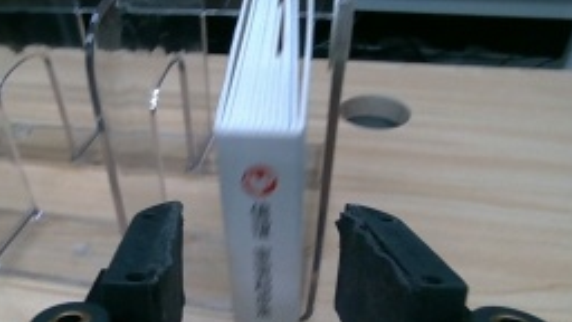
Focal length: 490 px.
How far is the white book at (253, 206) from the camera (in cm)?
9.9
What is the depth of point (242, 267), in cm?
11.0
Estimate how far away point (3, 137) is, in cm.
24.0
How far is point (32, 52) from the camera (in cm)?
25.5
